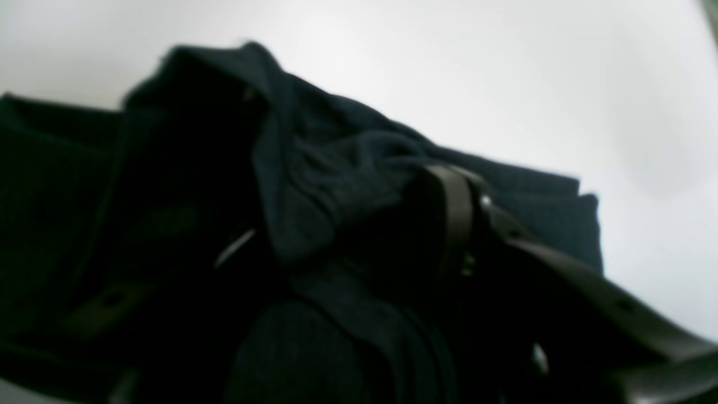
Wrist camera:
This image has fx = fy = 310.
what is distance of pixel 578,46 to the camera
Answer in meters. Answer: Depth: 0.208 meters.
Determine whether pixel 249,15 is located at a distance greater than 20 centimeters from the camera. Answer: No.
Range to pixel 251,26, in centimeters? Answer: It's roughly 10.9 centimeters from the lens.
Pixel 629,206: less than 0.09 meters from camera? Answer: No.
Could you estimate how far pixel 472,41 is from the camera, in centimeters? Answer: Roughly 15.8 centimeters from the viewpoint.
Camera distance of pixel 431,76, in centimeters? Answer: 14.3 centimeters, roughly.
